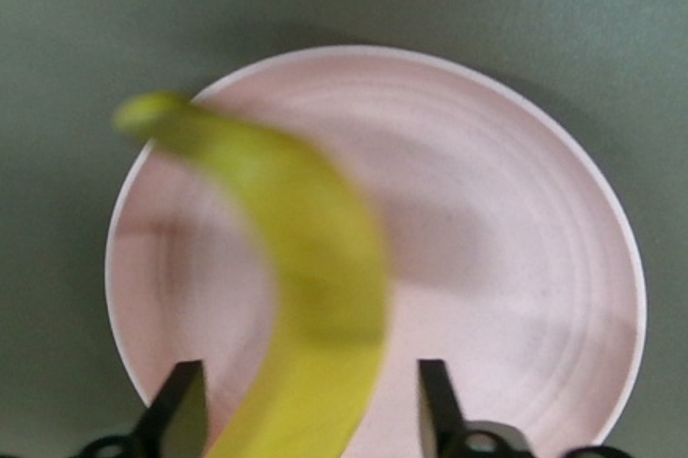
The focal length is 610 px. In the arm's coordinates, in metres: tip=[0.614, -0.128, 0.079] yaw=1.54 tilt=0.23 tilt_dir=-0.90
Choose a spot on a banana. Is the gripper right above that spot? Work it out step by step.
Banana: at (302, 313)
Spot straight below the gripper: (342, 310)
Error right in the picture ≈ -0.014 m
Error up in the picture ≈ -0.001 m
Picture right, in the arm's axes = (cos(yaw), sin(yaw)) = (cos(1.54), sin(1.54)) = (0.031, 1.000)
Picture up, in the arm's axes = (-sin(yaw), cos(yaw)) = (-1.000, 0.031)
Move = error right × picture right + error up × picture up = -0.014 × (0.031, 1.000) + (-0.001) × (-1.000, 0.031) = (0.001, -0.014) m
Target = tip + move = (0.614, -0.128) + (0.001, -0.014) = (0.615, -0.142) m
Distance to move = √(0.001² + (-0.014)²) = 0.014 m
Lined up (within 0.02 m)? 0.014 < 0.02, so yes
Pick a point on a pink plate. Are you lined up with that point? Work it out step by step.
Pink plate: at (519, 249)
Spot straight below the gripper: (342, 310)
Error right in the picture ≈ 0.061 m
Error up in the picture ≈ 0.017 m
Picture right, in the arm's axes = (cos(yaw), sin(yaw)) = (cos(1.54), sin(1.54)) = (0.031, 1.000)
Picture up, in the arm's axes = (-sin(yaw), cos(yaw)) = (-1.000, 0.031)
Move = error right × picture right + error up × picture up = 0.061 × (0.031, 1.000) + 0.017 × (-1.000, 0.031) = (-0.015, 0.062) m
Target = tip + move = (0.614, -0.128) + (-0.015, 0.062) = (0.599, -0.066) m
Distance to move = √((-0.015)² + 0.062²) = 0.064 m
Lined up (within 0.02 m)? 0.064 ≥ 0.02, so no
